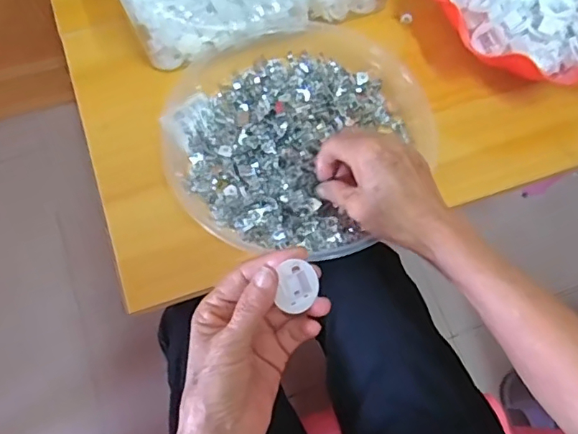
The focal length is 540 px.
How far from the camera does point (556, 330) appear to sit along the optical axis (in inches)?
13.72

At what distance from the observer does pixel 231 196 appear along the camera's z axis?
0.468 metres

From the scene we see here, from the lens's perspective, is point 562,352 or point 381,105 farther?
point 381,105

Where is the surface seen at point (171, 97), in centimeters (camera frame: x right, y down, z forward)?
(-11.2, -11.5, 51.7)

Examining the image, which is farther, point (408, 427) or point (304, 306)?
point (408, 427)

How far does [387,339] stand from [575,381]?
191mm

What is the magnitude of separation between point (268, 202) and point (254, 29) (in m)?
0.179

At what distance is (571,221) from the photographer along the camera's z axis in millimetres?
1077

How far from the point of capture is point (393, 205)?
15.40 inches

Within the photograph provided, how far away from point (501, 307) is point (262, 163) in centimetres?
22.7

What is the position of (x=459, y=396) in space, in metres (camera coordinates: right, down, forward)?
(0.159, 0.167, 0.497)

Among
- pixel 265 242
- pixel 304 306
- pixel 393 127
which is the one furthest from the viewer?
pixel 393 127

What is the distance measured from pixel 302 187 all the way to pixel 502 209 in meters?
0.778

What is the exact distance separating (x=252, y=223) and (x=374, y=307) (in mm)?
146

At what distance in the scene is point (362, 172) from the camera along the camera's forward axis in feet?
1.315

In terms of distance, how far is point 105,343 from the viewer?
3.092ft

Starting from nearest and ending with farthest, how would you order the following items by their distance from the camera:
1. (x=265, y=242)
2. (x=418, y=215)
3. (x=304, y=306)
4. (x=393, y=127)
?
1. (x=304, y=306)
2. (x=418, y=215)
3. (x=265, y=242)
4. (x=393, y=127)

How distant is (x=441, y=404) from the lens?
1.604ft

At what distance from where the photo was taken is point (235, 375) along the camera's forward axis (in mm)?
313

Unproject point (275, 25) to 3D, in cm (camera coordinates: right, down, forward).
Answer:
(-1.3, -18.6, 52.4)

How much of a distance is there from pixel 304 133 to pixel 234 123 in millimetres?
68

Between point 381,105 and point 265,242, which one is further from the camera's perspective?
point 381,105

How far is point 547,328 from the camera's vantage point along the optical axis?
34.9 cm
